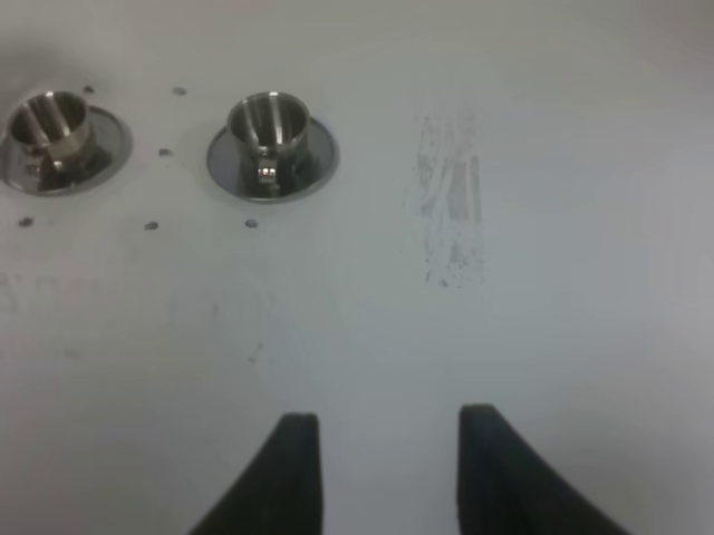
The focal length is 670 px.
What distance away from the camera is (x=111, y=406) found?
1.271 feet

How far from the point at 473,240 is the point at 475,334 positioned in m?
0.076

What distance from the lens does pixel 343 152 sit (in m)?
0.512

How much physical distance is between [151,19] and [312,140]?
0.791 ft

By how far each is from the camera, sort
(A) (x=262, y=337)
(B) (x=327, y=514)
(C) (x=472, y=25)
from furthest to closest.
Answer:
(C) (x=472, y=25) → (A) (x=262, y=337) → (B) (x=327, y=514)

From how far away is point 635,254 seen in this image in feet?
1.457

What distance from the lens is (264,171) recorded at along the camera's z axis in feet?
1.552

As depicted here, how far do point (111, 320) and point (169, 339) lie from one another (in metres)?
0.041

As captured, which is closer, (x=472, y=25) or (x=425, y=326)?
(x=425, y=326)

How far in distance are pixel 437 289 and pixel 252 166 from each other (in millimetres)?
158

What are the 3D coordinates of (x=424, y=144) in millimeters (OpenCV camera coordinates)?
(54, -98, 515)

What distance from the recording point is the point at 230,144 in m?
0.499

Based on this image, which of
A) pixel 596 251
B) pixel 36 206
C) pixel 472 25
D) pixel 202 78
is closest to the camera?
pixel 596 251

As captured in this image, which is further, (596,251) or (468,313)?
(596,251)

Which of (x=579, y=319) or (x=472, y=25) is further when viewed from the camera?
(x=472, y=25)

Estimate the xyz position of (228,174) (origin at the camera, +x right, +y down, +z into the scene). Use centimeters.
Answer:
(-9.2, -7.1, 48.8)

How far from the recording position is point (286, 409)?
38.3 cm

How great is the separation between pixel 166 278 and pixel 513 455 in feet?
1.237

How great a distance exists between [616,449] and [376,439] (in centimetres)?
12.8

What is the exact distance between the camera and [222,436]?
37.4 cm

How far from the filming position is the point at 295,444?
0.100 meters

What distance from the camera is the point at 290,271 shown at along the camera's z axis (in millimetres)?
444

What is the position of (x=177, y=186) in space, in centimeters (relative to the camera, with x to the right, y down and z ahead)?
(-12.9, -6.3, 49.4)
